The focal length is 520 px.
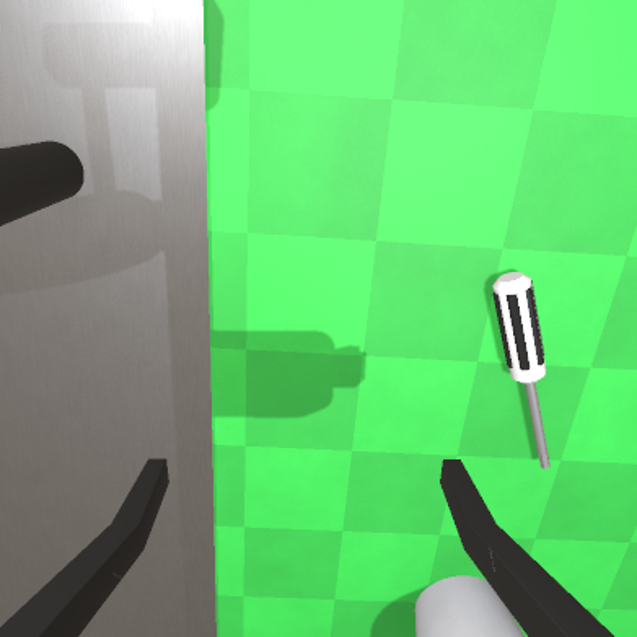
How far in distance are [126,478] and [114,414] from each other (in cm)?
15.9

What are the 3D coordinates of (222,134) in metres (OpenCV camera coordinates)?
(-0.040, -0.076, 0.220)

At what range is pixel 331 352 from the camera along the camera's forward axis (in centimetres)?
25.9

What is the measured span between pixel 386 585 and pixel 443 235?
0.728ft

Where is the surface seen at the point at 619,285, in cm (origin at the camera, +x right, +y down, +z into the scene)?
(14.2, -1.5, 24.9)

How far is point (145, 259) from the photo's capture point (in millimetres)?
911

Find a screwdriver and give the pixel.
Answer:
(523, 344)

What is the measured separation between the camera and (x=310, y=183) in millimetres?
228

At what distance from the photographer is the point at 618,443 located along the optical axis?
11.16 inches

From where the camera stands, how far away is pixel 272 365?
26.1cm

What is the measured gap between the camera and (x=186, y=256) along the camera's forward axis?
0.910 m

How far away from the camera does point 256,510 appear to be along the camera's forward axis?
0.296m

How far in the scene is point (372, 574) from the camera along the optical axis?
317 millimetres
